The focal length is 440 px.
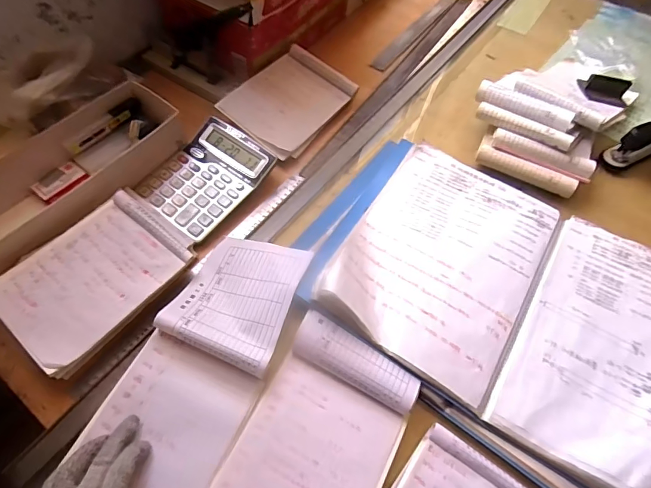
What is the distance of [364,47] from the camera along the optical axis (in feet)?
2.745

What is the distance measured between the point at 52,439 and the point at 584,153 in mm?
768

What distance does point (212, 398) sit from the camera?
453mm

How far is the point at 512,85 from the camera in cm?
69.8

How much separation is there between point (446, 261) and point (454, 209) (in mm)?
83

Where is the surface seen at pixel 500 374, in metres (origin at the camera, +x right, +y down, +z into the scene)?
(0.188, 0.142, 0.492)

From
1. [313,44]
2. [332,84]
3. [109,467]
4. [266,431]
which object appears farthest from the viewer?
[313,44]

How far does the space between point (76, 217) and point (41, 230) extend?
4.6 centimetres

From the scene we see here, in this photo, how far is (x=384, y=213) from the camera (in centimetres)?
57.1

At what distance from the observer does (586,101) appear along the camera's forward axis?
0.719 metres

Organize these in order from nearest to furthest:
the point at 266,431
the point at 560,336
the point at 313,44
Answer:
the point at 266,431 → the point at 560,336 → the point at 313,44

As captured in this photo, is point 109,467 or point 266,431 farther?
point 266,431

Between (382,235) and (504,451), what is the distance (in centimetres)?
26.1

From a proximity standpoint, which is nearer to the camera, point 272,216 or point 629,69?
point 272,216

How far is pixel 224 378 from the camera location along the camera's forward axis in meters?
0.466

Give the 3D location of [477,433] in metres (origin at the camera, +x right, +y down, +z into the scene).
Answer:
(0.154, 0.194, 0.462)

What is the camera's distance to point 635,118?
0.752 m

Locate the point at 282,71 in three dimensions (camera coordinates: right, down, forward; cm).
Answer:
(-7.3, -28.9, 72.4)

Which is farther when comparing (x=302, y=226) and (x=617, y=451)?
(x=302, y=226)

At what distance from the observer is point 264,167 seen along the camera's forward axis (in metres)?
0.607

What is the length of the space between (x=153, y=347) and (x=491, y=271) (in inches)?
15.85

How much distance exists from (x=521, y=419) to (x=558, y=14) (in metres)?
0.786

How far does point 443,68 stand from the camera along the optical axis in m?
0.788
